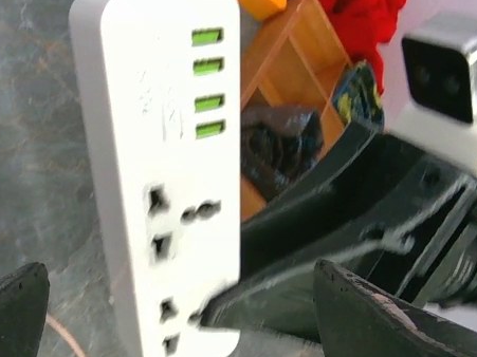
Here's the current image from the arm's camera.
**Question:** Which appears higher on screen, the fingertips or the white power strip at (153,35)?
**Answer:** the white power strip at (153,35)

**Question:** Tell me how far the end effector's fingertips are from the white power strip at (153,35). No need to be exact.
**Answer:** 0.08 m

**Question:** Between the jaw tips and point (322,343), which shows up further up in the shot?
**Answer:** the jaw tips

